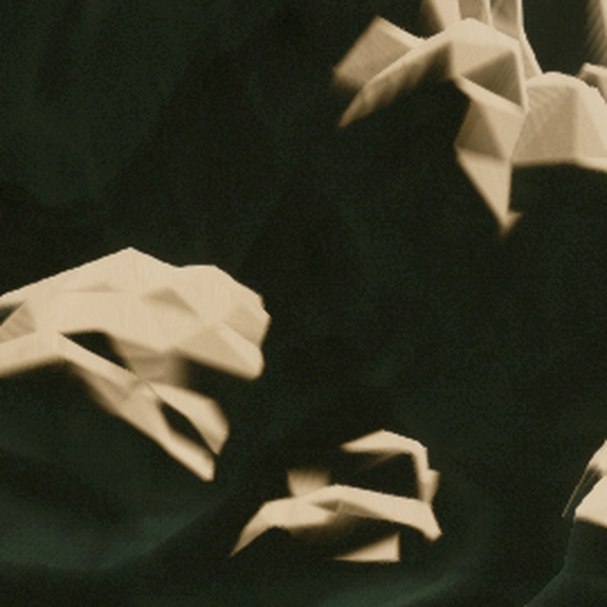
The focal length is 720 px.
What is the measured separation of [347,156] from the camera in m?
12.5

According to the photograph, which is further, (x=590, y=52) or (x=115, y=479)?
(x=590, y=52)

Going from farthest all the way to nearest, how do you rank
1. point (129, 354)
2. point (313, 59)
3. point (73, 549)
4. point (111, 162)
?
point (111, 162), point (313, 59), point (73, 549), point (129, 354)

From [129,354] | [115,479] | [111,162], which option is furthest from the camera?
[111,162]

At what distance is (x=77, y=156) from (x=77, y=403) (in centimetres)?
681

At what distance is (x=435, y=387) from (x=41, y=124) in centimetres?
888

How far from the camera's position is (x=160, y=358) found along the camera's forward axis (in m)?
10.4

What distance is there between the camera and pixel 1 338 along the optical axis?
10035 millimetres

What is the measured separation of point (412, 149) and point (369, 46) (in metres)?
2.07

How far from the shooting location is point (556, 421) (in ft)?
40.4

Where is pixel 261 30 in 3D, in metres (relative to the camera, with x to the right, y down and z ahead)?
(-0.57, -4.42, 13.13)

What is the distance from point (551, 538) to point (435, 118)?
7.95m

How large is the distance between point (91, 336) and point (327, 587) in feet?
17.1

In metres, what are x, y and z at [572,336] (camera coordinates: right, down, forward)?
(4.66, 0.57, 11.98)

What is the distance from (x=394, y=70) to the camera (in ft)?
40.3

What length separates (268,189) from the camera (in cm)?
1284

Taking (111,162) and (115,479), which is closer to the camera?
(115,479)

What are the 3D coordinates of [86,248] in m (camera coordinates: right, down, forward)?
(-3.76, -0.85, 13.92)

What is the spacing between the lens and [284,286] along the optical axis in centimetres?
1237

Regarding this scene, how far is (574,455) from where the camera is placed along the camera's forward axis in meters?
12.5

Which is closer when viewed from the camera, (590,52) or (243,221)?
(243,221)

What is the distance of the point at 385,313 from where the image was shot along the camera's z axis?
12.5m

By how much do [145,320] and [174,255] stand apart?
344 centimetres
